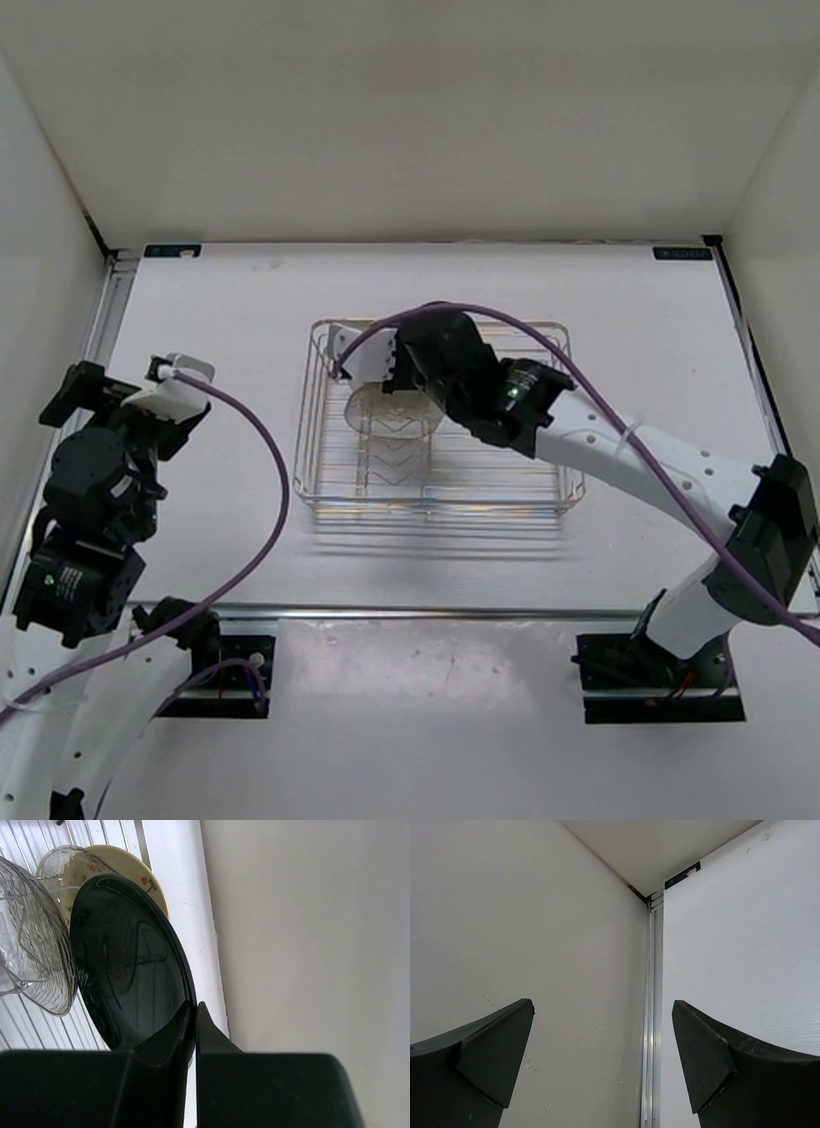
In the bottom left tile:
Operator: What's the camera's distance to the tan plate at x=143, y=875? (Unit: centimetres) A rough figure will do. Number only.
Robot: 27
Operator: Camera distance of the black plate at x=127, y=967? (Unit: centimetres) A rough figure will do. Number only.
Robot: 18
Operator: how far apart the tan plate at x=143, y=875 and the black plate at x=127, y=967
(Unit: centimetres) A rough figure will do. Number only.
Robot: 14
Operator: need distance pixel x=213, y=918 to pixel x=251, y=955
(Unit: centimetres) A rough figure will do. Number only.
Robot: 13
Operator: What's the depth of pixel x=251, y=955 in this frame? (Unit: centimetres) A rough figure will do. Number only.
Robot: 61
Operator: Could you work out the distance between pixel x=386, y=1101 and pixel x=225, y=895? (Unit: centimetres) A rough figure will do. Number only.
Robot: 60
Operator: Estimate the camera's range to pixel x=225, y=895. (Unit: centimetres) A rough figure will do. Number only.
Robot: 58
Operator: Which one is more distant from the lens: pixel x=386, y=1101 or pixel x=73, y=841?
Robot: pixel x=386, y=1101
